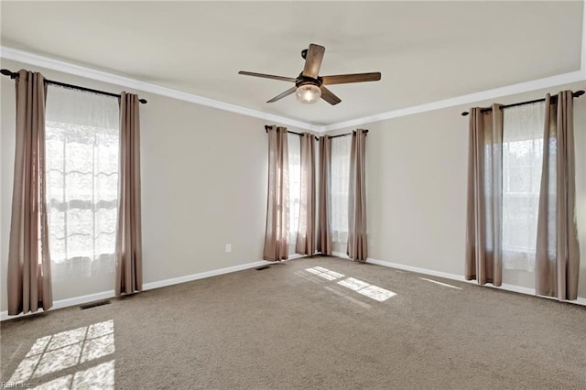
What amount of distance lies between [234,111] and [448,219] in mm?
3651

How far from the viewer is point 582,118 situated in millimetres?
3398

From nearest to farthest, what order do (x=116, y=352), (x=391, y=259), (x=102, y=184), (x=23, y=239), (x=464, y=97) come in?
(x=116, y=352)
(x=23, y=239)
(x=102, y=184)
(x=464, y=97)
(x=391, y=259)

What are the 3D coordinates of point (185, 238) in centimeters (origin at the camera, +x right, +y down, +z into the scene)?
(-151, 61, 420)

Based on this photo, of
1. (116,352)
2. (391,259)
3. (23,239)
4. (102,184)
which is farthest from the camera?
(391,259)

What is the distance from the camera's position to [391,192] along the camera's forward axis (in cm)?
511

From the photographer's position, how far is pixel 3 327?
2691 mm

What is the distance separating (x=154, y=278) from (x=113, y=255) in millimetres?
612

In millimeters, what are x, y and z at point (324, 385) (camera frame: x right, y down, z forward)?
(203, 1225, 1921)

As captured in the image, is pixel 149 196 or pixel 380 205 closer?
pixel 149 196

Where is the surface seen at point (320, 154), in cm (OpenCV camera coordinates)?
(56, -82, 604)

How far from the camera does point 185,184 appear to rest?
421 centimetres

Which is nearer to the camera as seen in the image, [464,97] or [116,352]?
[116,352]

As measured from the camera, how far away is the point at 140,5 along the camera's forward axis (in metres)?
2.23

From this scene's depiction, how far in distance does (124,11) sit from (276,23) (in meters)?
1.17

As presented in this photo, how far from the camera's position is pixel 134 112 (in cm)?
358

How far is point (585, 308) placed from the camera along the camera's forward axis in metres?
3.24

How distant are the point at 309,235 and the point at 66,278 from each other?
3.70 metres

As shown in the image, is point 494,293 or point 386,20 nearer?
point 386,20

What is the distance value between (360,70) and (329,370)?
115 inches

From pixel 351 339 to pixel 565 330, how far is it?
199 cm

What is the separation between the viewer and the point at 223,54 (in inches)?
118

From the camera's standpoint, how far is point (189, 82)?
12.4 ft
